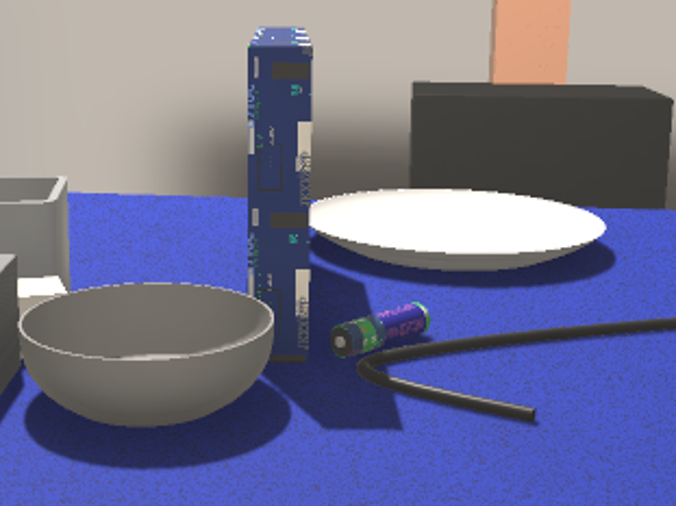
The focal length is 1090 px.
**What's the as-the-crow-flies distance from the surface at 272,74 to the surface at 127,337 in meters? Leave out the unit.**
0.16

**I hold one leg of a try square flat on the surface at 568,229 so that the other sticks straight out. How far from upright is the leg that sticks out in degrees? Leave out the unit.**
28

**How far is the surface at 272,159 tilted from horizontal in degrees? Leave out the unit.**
90

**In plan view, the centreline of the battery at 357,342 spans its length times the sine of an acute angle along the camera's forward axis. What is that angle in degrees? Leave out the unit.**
46

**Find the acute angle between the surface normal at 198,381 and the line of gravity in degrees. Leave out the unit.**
79

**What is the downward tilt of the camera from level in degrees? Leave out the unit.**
14

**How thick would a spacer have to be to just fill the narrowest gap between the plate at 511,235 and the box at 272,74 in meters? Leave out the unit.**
0.01

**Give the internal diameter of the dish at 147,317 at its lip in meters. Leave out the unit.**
0.12

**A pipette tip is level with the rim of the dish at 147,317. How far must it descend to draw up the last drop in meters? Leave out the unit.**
0.03

